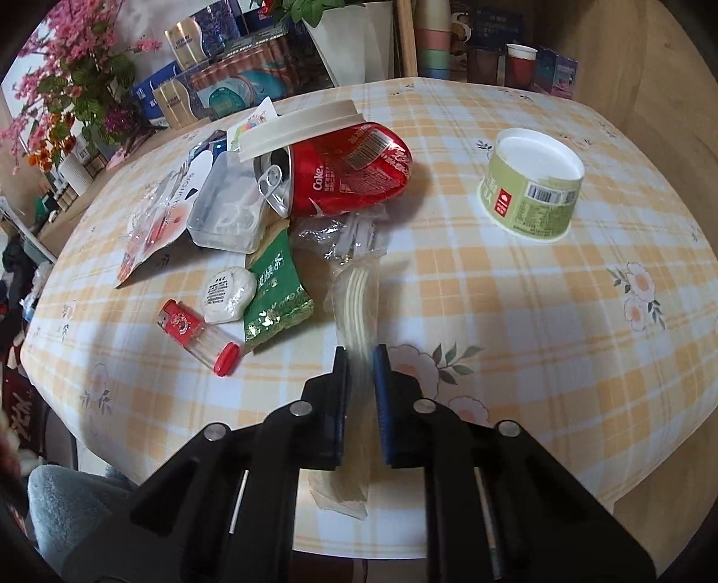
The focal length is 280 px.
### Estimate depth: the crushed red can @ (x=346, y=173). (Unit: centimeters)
~15.7 cm

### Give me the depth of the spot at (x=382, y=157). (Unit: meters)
~0.180 m

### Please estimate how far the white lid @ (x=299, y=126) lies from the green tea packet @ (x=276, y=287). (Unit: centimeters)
~9.0 cm

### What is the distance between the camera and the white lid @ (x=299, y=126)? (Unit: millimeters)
~129 mm

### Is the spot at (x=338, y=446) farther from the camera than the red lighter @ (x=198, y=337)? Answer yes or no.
no

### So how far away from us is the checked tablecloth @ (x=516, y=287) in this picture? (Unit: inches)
~6.0 in

